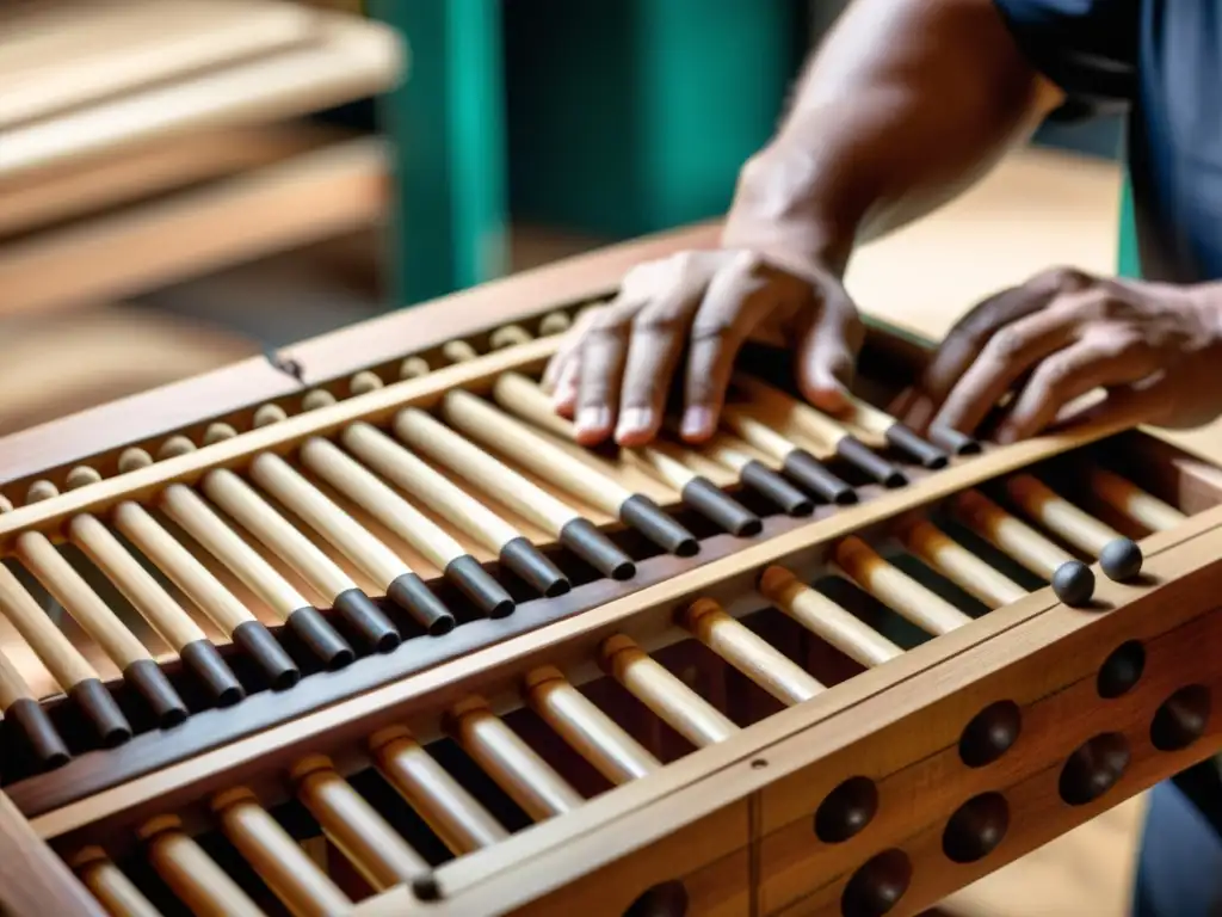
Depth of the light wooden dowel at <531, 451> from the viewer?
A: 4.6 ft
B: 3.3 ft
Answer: A
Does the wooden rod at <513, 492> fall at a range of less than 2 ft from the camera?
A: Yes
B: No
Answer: B
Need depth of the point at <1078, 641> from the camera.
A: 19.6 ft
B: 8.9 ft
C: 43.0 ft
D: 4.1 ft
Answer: D
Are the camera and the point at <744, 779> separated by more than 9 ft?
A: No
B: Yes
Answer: A
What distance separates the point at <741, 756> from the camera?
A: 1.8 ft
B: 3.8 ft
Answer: B
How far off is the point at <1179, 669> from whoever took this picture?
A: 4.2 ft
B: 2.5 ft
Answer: A
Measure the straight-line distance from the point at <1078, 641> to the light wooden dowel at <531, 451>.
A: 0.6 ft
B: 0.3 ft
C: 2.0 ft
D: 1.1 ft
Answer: D
